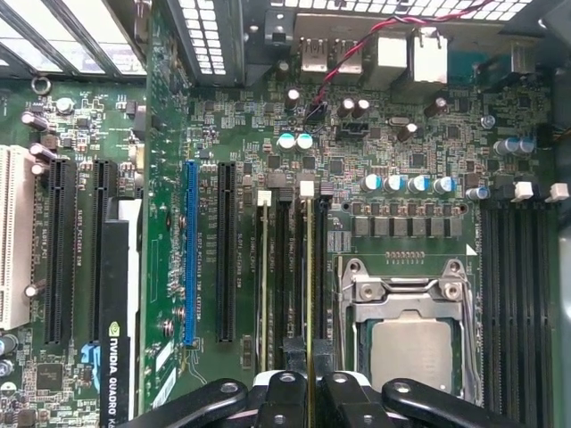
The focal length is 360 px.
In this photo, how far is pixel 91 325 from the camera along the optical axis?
171 mm

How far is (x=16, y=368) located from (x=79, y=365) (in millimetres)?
30

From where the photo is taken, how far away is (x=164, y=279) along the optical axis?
13.3 centimetres

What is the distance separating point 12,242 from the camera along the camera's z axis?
0.532ft

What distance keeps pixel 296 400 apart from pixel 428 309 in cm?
11.8

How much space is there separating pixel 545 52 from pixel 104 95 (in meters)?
0.23

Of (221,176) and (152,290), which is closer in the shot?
(152,290)

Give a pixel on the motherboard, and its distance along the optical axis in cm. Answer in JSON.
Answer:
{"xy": [357, 143], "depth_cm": 19.3}

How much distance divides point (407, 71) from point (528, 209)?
0.10 meters

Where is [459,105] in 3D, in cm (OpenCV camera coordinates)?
(9.9, -6.4, 19.9)

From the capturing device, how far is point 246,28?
0.540ft

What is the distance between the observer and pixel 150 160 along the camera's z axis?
4.50 inches

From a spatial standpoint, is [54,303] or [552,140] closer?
[54,303]

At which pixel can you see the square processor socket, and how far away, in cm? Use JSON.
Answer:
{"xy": [406, 335], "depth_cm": 18.2}

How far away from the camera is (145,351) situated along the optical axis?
11.1 cm

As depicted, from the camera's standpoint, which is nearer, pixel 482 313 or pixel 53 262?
pixel 53 262

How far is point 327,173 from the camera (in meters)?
0.19

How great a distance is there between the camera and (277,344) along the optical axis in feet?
0.59

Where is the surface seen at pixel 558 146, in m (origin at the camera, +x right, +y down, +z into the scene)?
(0.156, -0.041, 0.199)
